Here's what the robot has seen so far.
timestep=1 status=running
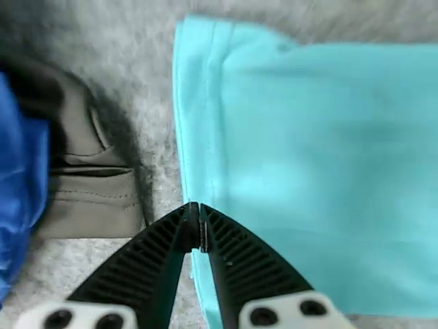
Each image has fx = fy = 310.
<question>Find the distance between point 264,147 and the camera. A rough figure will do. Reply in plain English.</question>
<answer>That's 14 centimeters.</answer>
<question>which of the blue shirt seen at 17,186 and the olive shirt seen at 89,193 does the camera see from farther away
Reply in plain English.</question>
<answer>The farther one is the olive shirt.</answer>
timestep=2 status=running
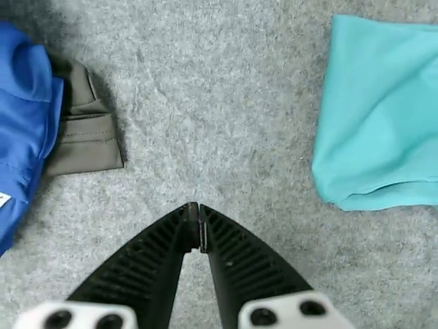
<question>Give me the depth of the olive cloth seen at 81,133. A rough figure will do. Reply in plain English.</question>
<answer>Somewhere near 23 centimeters.</answer>
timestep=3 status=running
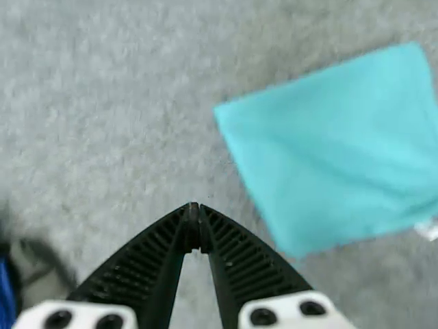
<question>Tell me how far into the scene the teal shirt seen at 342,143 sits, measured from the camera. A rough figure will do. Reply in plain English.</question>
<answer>The camera is 25 centimeters from the teal shirt seen at 342,143.</answer>
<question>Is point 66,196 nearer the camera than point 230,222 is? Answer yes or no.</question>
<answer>no</answer>
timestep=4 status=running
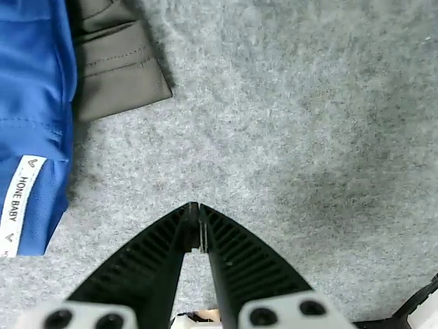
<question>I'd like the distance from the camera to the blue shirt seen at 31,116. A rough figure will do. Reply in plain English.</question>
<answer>The camera is 16 centimeters from the blue shirt seen at 31,116.</answer>
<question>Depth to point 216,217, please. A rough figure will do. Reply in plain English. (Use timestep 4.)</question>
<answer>Roughly 12 centimeters from the viewpoint.</answer>
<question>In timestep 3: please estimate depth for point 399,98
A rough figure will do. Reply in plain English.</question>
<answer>Approximately 25 centimeters.</answer>
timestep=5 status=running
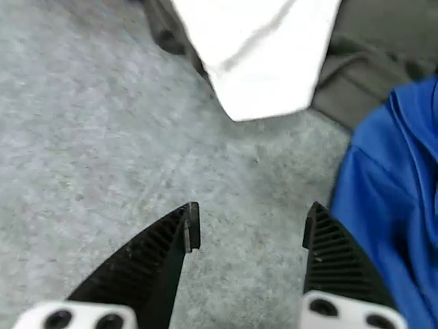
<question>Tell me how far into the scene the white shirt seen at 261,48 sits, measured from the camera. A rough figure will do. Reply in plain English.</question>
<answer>I'd say 15 centimeters.</answer>
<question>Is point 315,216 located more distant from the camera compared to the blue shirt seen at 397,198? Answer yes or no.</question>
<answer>no</answer>
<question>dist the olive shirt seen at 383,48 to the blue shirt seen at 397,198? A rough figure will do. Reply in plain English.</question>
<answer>About 9 centimeters, straight-line.</answer>
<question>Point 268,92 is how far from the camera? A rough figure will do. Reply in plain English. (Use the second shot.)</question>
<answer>About 24 centimeters from the camera.</answer>
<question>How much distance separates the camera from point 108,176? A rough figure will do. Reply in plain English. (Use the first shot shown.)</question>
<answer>Maybe 14 centimeters.</answer>
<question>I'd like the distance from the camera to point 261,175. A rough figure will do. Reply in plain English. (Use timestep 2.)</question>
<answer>25 centimeters, roughly.</answer>
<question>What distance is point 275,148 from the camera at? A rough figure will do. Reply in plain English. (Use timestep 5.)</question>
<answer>Close to 19 centimeters.</answer>
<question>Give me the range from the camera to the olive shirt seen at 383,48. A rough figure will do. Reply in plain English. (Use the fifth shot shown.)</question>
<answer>Maybe 18 centimeters.</answer>
